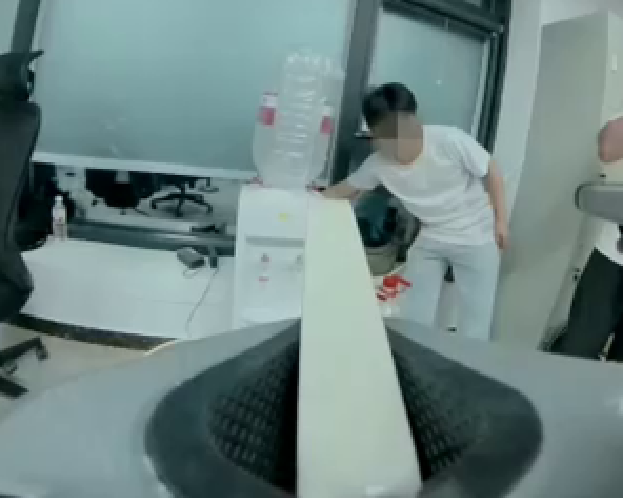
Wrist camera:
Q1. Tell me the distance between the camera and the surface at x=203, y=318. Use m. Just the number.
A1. 1.37

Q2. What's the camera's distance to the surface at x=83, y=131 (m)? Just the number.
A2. 1.24

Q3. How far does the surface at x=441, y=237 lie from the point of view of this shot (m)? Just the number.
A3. 1.24

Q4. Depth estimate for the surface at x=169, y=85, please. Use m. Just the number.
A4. 1.23

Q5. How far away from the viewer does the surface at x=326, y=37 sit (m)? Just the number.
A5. 1.25

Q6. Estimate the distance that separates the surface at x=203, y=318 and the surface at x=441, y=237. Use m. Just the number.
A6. 1.10

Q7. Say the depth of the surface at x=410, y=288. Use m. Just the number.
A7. 1.37

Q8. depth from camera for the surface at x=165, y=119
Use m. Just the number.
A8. 1.30

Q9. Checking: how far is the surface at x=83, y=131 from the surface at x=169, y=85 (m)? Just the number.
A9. 0.51

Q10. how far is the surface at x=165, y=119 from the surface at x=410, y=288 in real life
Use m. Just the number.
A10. 1.41

